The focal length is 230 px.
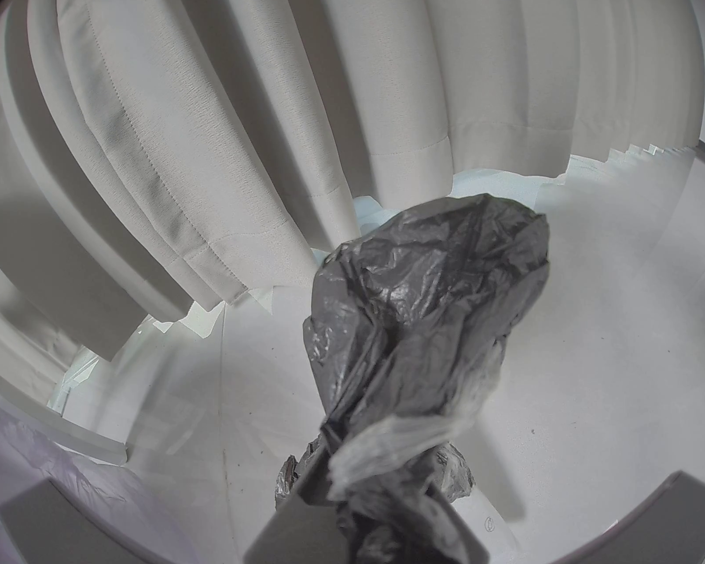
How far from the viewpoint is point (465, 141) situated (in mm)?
279

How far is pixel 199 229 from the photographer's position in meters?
0.189

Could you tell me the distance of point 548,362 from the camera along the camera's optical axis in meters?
0.144

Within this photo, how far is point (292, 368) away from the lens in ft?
0.697

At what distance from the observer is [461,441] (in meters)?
0.132

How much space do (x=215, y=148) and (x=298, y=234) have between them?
0.309 ft

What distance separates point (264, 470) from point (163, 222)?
0.239 m

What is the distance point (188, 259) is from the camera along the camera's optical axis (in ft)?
0.676

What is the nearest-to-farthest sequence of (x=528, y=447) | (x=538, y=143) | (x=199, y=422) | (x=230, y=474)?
(x=528, y=447) < (x=230, y=474) < (x=199, y=422) < (x=538, y=143)

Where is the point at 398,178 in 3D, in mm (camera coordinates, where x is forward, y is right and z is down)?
(269, 56, -129)

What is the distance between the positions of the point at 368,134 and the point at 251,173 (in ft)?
0.521

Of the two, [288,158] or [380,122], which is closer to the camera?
[288,158]

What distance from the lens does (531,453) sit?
0.352 ft

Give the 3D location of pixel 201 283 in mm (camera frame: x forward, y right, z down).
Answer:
(232, -171, -1)

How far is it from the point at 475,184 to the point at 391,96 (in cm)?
22.1

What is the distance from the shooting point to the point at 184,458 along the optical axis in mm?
170

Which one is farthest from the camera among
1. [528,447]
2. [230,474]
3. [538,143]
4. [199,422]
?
[538,143]

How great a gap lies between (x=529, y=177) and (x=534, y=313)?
0.271m

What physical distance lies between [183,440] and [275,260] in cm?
22.9

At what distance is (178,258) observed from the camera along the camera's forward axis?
0.204m

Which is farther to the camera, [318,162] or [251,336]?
[251,336]

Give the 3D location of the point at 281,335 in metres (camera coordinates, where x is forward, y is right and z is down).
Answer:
(0.245, -0.079, 0.058)

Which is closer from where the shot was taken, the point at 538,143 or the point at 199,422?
the point at 199,422
